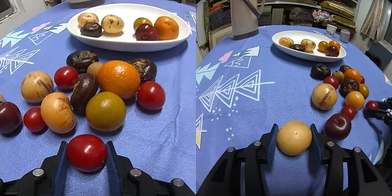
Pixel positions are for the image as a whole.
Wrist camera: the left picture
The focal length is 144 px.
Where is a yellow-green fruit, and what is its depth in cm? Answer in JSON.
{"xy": [105, 112], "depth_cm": 12.0}
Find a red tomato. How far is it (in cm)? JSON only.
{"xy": [87, 152], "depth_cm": 10.3}
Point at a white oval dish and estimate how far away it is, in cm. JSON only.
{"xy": [185, 34], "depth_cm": 18.0}
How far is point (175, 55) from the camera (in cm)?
19.3
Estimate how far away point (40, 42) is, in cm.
31.4
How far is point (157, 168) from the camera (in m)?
0.107
